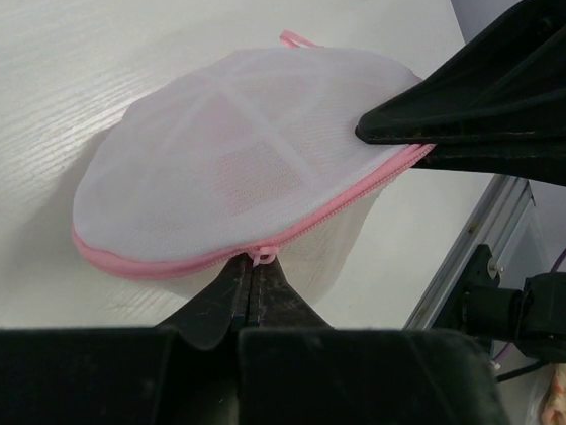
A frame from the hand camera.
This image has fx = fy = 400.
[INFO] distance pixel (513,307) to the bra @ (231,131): 43.0 centimeters.
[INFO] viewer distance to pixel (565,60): 11.7 centimeters.
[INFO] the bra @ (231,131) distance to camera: 15.4 centimeters.
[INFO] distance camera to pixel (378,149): 12.9 centimeters.
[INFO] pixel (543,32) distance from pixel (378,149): 6.9 centimeters.
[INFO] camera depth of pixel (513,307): 45.0 centimeters.
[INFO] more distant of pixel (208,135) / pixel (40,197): Pixel (40,197).
